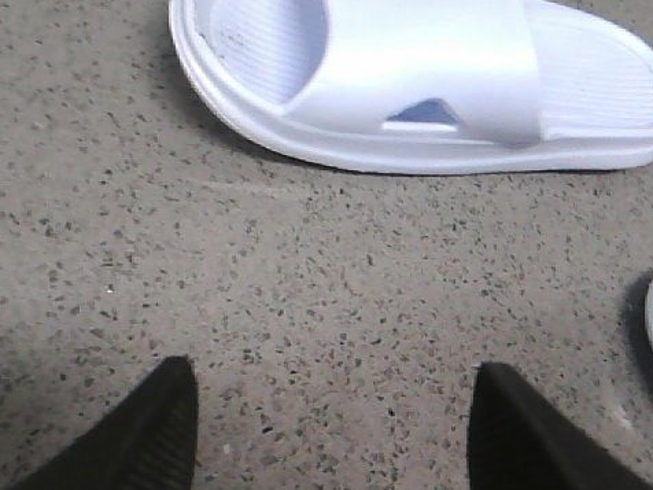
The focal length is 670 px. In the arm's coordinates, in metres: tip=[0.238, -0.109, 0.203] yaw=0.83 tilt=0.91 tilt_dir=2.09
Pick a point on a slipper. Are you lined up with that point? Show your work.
Slipper: at (365, 56)
Spot straight below the gripper: (207, 473)
Offset right in the image: about 0.028 m
Offset up in the image: about 0.125 m
Image right, in the arm's axes = (cos(yaw), sin(yaw)) = (cos(0.83), sin(0.83)) = (0.675, 0.738)
Image up, in the arm's axes = (-sin(yaw), cos(yaw)) = (-0.738, 0.675)
Move = offset right * image right + offset up * image up = 0.028 * (0.675, 0.738) + 0.125 * (-0.738, 0.675) = (-0.073, 0.105) m
New position = tip + move = (0.238, -0.109) + (-0.073, 0.105) = (0.165, -0.004) m
Distance to move = sqrt((-0.073)^2 + 0.105^2) = 0.128 m
Lined up (within 0.02 m)? 0.128 >= 0.02, so no
